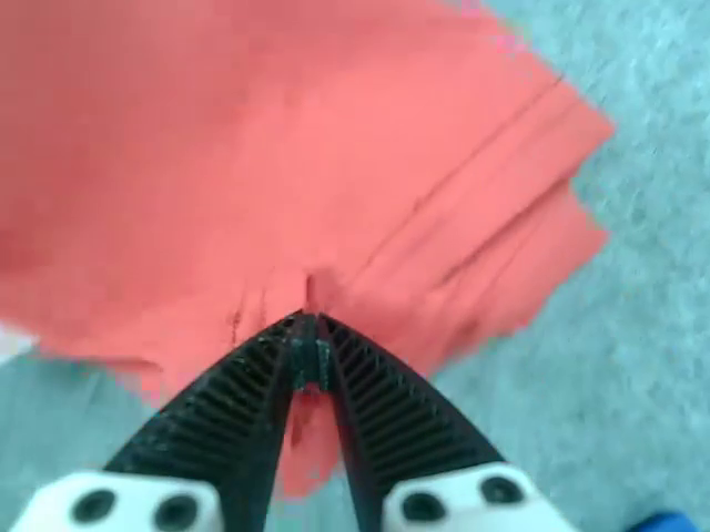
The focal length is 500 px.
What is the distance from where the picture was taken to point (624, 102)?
157mm

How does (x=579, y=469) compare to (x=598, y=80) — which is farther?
(x=579, y=469)

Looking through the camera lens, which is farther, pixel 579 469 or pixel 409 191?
pixel 579 469

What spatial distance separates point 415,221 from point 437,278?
2.0cm

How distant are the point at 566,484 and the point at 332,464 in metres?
0.092

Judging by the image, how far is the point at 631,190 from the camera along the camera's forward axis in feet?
0.542

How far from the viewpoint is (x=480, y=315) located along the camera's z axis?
171mm

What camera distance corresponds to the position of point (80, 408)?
6.89 inches

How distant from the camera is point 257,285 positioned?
0.550ft

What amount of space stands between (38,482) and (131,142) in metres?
0.126

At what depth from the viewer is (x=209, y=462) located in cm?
8.4

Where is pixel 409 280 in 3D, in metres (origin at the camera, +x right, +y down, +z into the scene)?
(0.020, 0.008, 0.164)

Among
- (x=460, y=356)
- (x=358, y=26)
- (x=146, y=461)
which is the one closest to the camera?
(x=146, y=461)

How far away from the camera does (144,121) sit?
15.7 cm

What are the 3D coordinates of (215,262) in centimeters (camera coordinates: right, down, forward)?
(-4.4, 0.1, 16.8)

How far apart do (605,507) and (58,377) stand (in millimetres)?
209

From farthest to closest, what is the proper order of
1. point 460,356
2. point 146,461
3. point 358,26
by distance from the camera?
point 460,356 → point 358,26 → point 146,461

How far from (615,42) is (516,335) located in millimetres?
98

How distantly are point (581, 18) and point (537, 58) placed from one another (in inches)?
0.65

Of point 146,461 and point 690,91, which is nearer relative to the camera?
point 146,461

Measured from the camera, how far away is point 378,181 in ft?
0.529

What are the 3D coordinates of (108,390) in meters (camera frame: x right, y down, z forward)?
(-0.081, 0.045, 0.171)

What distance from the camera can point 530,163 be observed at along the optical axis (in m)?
0.162
